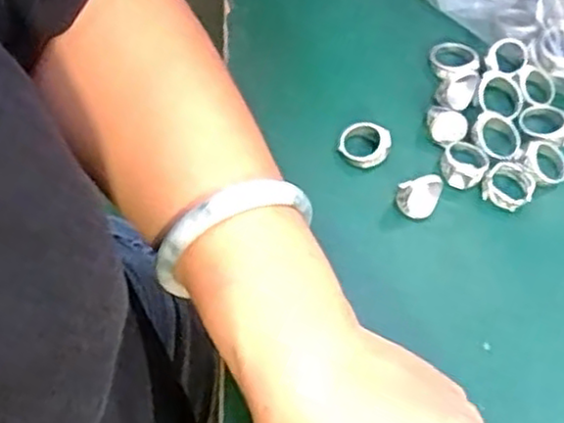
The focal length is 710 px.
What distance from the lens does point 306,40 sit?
41.0cm

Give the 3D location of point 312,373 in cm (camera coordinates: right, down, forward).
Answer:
(1.0, 5.5, 24.3)

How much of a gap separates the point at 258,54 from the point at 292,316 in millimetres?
197

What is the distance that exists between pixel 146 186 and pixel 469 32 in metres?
0.231

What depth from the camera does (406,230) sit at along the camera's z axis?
0.351 metres

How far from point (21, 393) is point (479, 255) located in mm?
235

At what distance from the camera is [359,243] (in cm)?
34.5

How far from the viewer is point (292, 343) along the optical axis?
246 mm

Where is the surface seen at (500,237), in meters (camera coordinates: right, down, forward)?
(0.107, 0.012, 0.355)

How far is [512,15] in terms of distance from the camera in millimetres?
412

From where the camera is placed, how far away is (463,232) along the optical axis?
1.161ft

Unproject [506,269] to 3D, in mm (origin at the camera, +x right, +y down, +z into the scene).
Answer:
(107, 28, 346)

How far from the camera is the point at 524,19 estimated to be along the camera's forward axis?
405 mm

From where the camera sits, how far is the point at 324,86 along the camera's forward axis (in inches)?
15.54

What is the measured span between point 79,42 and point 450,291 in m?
0.200

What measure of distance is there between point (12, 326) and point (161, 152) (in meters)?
0.110

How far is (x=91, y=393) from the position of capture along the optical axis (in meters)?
0.206

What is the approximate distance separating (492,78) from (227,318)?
21.8 cm
